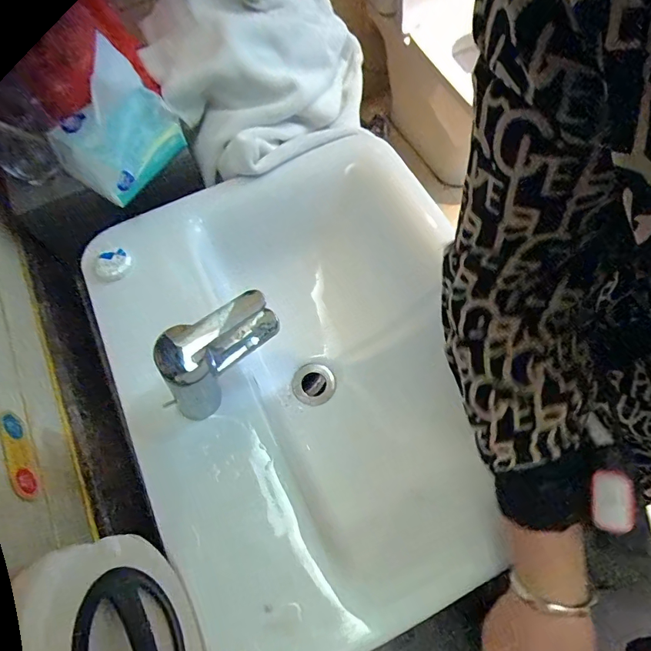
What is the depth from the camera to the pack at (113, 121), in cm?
49.5
